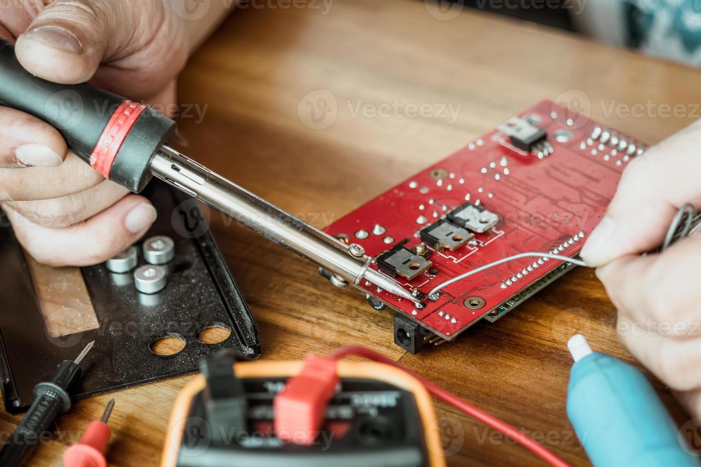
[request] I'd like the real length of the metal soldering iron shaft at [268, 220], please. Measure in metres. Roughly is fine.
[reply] It's 0.10 m long.
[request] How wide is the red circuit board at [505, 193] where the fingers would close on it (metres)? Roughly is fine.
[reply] Looks like 0.06 m.
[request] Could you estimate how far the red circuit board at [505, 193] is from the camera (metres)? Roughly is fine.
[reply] The depth is 0.39 m.
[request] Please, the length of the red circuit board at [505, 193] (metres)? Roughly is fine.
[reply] That's around 0.11 m.
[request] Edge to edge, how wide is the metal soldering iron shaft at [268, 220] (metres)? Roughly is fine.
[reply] About 0.01 m across.
